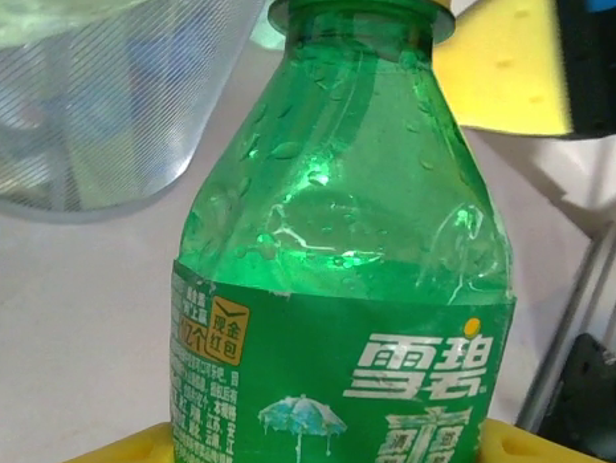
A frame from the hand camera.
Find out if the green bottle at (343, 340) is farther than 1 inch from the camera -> Yes
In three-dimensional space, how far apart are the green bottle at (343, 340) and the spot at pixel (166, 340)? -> About 12.2 inches
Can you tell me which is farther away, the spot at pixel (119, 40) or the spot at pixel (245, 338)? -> The spot at pixel (119, 40)
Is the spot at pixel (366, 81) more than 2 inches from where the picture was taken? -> Yes
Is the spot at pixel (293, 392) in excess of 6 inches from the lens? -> No
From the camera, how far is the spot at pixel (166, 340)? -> About 14.0 inches
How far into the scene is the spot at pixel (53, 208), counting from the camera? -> About 14.0 inches
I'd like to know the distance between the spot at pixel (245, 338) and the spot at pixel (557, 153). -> About 27.2 inches
